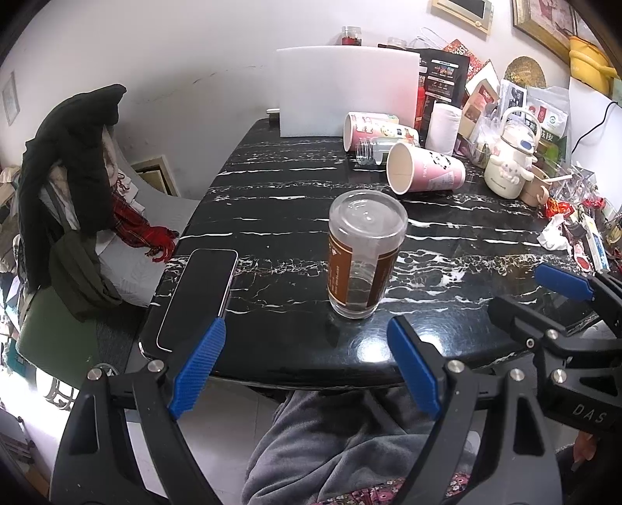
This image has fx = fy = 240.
The point at (376, 236) further away than the point at (393, 418)?
=> No
What distance is the point at (152, 206) from the camera at (cm)?
=> About 83.2 cm
So how far away from us is the point at (224, 111) in this picture (cm)?
=> About 72.6 cm
As seen in the photo, which lies farther from the camera: the point at (344, 154) or the point at (390, 372)?
=> The point at (344, 154)
From where this photo was taken, how far away is the point at (318, 200) (cm)?
=> About 38.7 cm
I'm wondering how far the point at (390, 372) is from the point at (376, 236). I need it in cm.
=> About 14.3 cm
